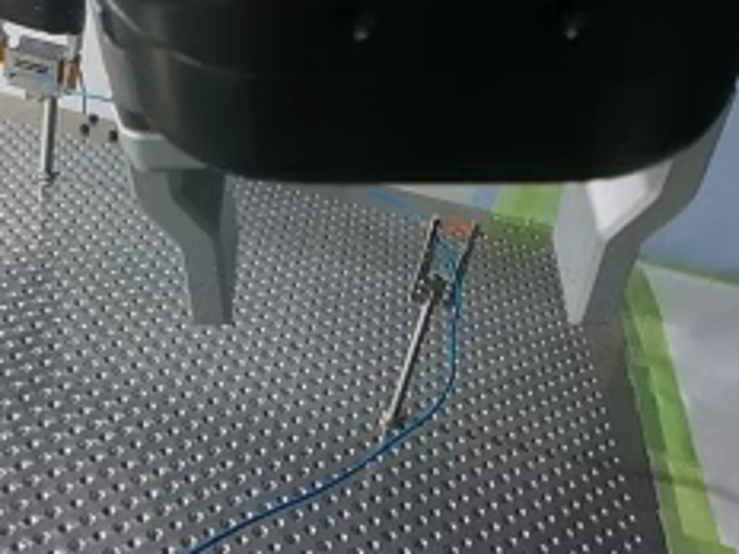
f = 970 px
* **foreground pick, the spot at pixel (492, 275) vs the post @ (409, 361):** the post @ (409, 361)
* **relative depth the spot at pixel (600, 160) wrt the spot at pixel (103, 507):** -0.451 m
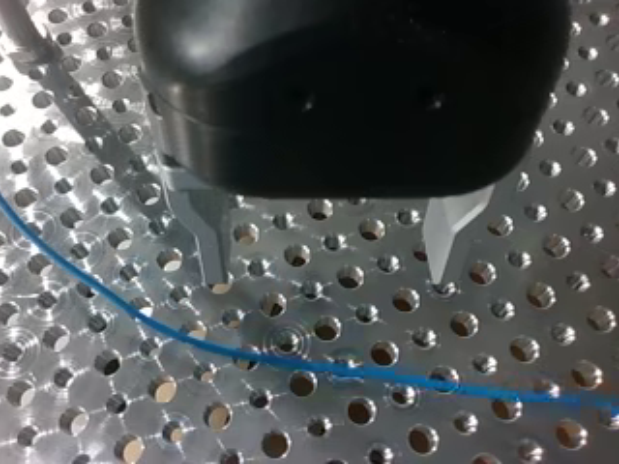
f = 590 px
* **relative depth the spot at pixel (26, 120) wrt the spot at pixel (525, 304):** 0.033 m
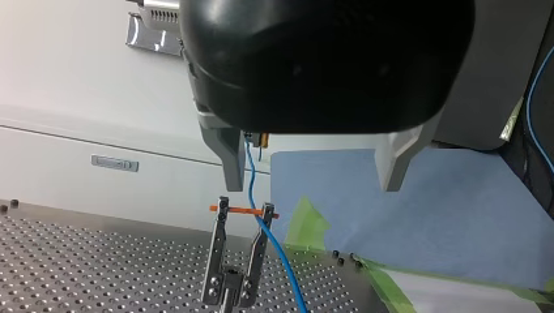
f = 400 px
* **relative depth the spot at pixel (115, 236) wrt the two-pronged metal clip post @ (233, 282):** 0.316 m
